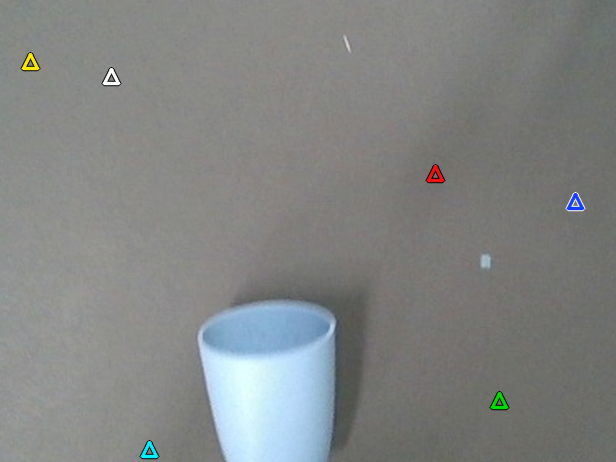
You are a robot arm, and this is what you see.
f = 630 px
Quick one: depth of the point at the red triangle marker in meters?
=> 0.393 m
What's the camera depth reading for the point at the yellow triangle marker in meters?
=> 0.377 m
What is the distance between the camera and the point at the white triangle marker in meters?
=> 0.380 m
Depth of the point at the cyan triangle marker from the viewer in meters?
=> 0.412 m
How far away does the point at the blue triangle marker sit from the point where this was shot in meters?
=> 0.397 m
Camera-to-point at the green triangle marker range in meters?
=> 0.416 m
